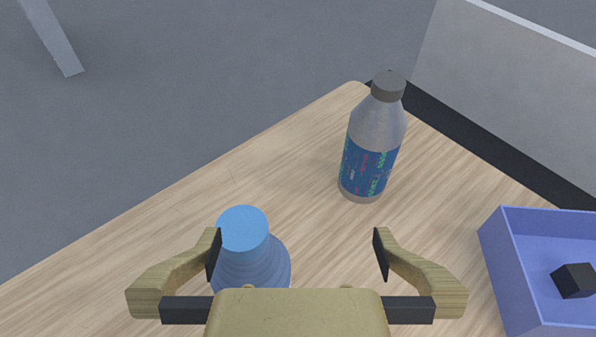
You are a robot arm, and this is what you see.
[INFO] camera-to-pixel (x=191, y=94) distance: 147.7 centimeters
[INFO] the bottle at (x=249, y=252) depth (from camera): 18.6 centimeters
[INFO] farther object (the block at (x=575, y=280) | pixel (x=453, y=106)): pixel (x=453, y=106)
